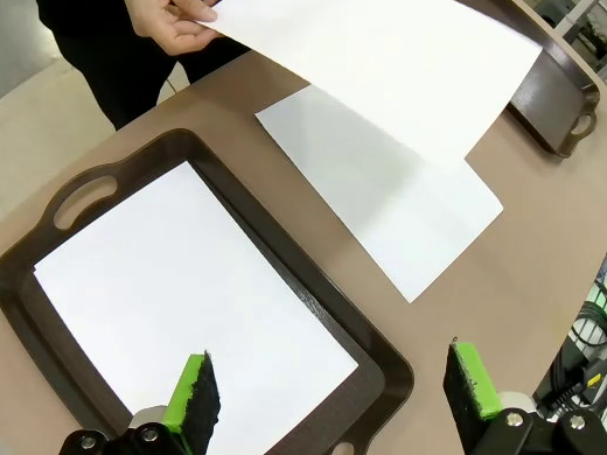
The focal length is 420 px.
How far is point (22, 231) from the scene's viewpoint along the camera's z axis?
1.316 feet

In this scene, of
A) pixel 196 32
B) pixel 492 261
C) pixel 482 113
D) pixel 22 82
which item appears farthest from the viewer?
pixel 22 82

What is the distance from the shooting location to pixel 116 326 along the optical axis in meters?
0.393

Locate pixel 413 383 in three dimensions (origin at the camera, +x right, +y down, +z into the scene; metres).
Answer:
(0.118, 0.167, 0.420)

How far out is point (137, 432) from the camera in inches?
3.61

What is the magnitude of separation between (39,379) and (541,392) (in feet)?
2.466

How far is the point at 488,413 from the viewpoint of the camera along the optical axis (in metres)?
0.094

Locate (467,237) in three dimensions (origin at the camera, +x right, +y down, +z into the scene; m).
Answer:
(0.214, 0.012, 0.520)

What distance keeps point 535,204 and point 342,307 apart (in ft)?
1.166

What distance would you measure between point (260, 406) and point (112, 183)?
0.291m

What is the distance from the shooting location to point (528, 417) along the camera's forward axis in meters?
0.088

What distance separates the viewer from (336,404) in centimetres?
41.3

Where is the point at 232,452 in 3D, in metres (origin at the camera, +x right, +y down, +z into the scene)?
(-0.072, 0.224, 0.376)

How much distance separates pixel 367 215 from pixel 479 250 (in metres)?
0.162

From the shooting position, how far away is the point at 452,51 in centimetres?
31.3

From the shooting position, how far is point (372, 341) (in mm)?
438

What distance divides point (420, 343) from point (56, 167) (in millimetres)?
1427

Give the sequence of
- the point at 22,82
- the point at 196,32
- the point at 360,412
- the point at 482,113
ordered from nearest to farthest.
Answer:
1. the point at 482,113
2. the point at 196,32
3. the point at 360,412
4. the point at 22,82

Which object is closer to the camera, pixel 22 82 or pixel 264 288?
pixel 264 288

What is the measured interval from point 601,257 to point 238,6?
648 millimetres

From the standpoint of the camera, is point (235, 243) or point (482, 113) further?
point (235, 243)

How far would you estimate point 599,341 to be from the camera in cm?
68.1

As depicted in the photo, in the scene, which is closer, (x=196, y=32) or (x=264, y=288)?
(x=196, y=32)
